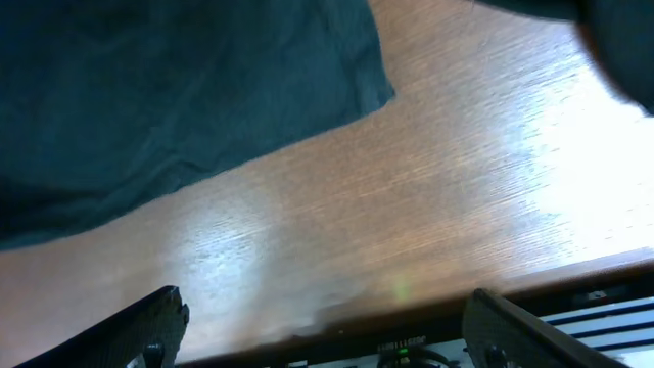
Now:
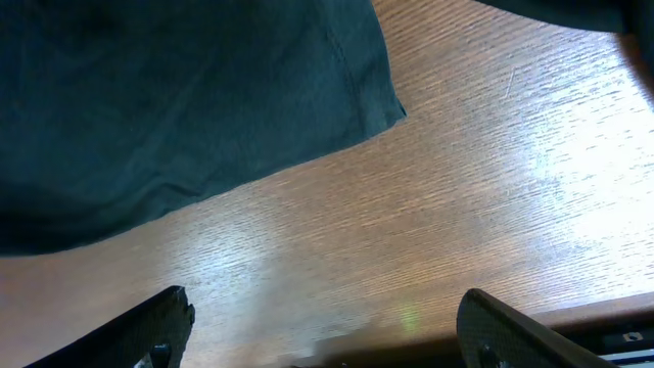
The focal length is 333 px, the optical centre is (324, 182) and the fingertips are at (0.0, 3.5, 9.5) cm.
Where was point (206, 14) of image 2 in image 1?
[221, 6]
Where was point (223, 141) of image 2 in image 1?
[233, 120]
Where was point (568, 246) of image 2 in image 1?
[540, 214]
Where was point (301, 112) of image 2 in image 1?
[304, 93]
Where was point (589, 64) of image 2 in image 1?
[551, 51]
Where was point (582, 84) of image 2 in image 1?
[547, 68]
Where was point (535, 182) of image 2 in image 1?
[510, 155]
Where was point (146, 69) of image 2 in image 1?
[164, 54]
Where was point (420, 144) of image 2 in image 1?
[408, 122]
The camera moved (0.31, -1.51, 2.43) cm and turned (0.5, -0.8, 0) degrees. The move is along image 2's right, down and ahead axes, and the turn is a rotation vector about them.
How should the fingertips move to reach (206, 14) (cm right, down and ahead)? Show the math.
In image 1: (221, 6)
Lens distortion: small
Corrected for the turn = (221, 6) rotated by (-0.5, 0.8, 0) degrees = (227, 10)
Shift in x = 227 - 206 = 21 px
Pixels from centre = 227 - 324 = -97 px
Depth = (focal length * move right - pixels from centre * move ahead) / shift = (333 * 0.31 - (-97) * 2.43) / 21 = (103.23 - (-235.71)) / 21 = 338.94 / 21 = 16.1 cm
Right of the camera = (x - centre x) * depth / focal length = (206 - 324) * 16.1 / 333 = -5.7 cm
Down from the camera = (y - centre y) * depth / focal length = (14 - 182) * 16.1 / 333 = -8.1 cm
From the fingertips = (right, down, depth) - fingertips = (-5.7, -8.1, 16.1) - (0.0, 3.5, 9.5) = (-5.7, -11.6, 6.6) cm
Would the fingertips close on that exact spot? no
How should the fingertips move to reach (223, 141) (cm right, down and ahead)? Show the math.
In image 1: (233, 120)
Lens distortion: small
Corrected for the turn = (233, 120) rotated by (-0.5, 0.8, 0) degrees = (238, 123)
Shift in y = 123 - 141 = -18 px
Pixels from centre = 123 - 182 = -59 px
Depth = (focal length * move down - pixels from centre * move ahead) / shift = (333 * (-1.51) - (-59) * 2.43) / (-18) = (-502.83 - (-143.37)) / (-18) = -359.46 / (-18) = 20.0 cm
Right of the camera = (x - centre x) * depth / focal length = (223 - 324) * 20.0 / 333 = -6.1 cm
Down from the camera = (y - centre y) * depth / focal length = (141 - 182) * 20.0 / 333 = -2.5 cm
From the fingertips = (right, down, depth) - fingertips = (-6.1, -2.5, 20.0) - (0.0, 3.5, 9.5) = (-6.1, -6.0, 10.5) cm
Would the fingertips close on that exact spot? no
